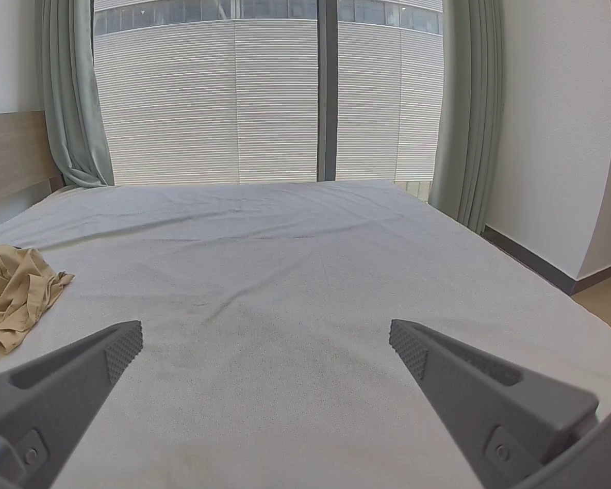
Question: For the log: distance between the surface at x=365, y=239 and the surface at x=220, y=189 in cm? Digits only.
Answer: 80.9

Question: What is the distance between the camera and the surface at x=330, y=375 in cm? Digits only.
Answer: 41.2

Question: How far into the scene is the surface at x=415, y=408, counting from the camera in cm? Digits only.
Answer: 35.4

Question: From where this photo was taken, how far away is the surface at x=418, y=146 in cm? Digits only.
Answer: 157.3

Question: The surface at x=365, y=239 — depth in cm? Digits only.
Answer: 84.1

